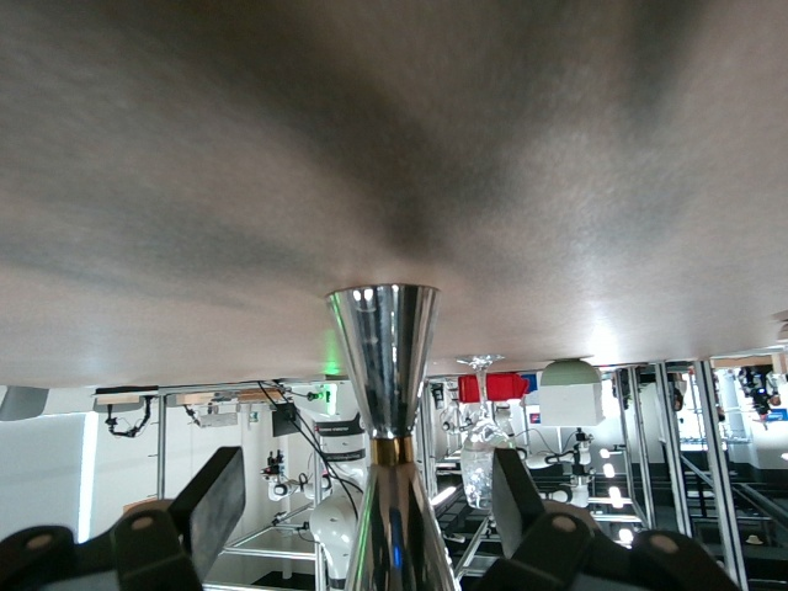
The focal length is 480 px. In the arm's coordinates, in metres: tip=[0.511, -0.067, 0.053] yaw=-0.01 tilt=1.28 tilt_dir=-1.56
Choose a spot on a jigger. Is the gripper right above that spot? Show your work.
Jigger: at (383, 357)
Spot straight below the gripper: (366, 452)
Gap right in the image ≈ 0.009 m
Gap up in the image ≈ 0.014 m
Image right, in the arm's axes = (cos(yaw), sin(yaw)) = (cos(-0.01), sin(-0.01)) = (1.000, -0.010)
Image up, in the arm's axes = (-sin(yaw), cos(yaw)) = (0.010, 1.000)
Move = gap right · image right + gap up · image up = 0.009 · (1.000, -0.010) + 0.014 · (0.010, 1.000) = (0.009, 0.014) m
Goal = tip + move = (0.511, -0.067) + (0.009, 0.014) = (0.520, -0.053) m
Length of the move = √(0.009² + 0.014²) = 0.017 m
Lined up (within 0.02 m)? 0.017 < 0.02, so yes
